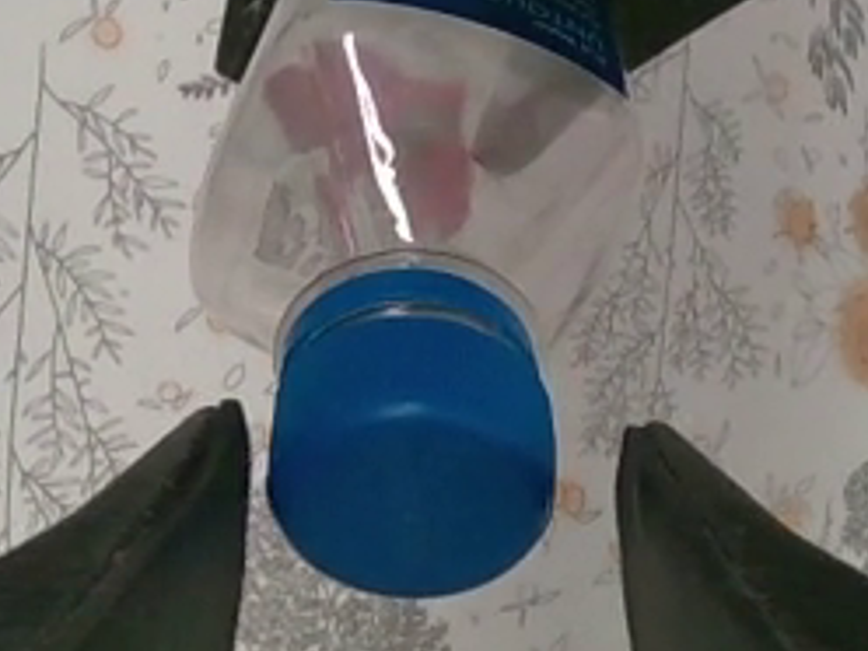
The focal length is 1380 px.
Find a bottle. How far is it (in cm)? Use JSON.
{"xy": [428, 173], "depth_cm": 16.2}
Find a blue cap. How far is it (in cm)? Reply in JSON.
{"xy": [414, 435], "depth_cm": 13.8}
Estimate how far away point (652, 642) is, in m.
0.125
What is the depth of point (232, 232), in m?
0.175
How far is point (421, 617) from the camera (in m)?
0.418
